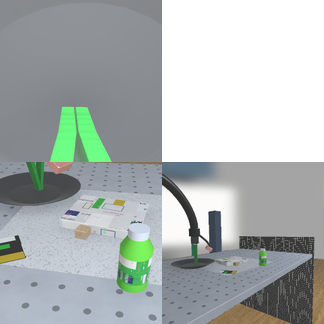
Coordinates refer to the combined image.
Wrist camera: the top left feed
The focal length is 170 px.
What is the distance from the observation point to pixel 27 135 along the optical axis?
127mm

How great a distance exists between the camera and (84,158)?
76 mm

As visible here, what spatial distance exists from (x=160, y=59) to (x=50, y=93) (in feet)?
0.215

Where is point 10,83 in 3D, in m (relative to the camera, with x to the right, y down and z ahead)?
(-0.043, 0.001, 0.101)

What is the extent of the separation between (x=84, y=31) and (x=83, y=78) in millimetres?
28

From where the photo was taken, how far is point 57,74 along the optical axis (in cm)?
10.0

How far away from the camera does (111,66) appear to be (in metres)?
0.100

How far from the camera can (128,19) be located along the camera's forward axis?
0.087 metres

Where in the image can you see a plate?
(50, 61)

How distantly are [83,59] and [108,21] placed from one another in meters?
0.023

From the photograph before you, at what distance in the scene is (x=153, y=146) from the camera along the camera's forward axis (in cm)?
14.2

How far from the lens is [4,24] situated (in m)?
0.082

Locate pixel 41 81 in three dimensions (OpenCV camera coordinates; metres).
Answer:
(-0.024, 0.001, 0.102)

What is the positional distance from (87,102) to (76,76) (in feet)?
0.069

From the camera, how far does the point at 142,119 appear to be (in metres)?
0.125
